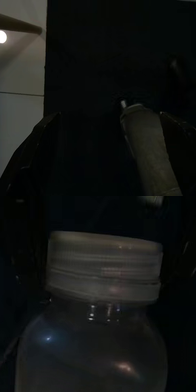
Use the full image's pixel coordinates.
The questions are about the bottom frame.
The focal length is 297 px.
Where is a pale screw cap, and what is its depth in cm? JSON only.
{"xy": [104, 267], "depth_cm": 8.2}
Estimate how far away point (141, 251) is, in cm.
8.1
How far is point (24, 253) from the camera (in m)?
0.080
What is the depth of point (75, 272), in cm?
8.5
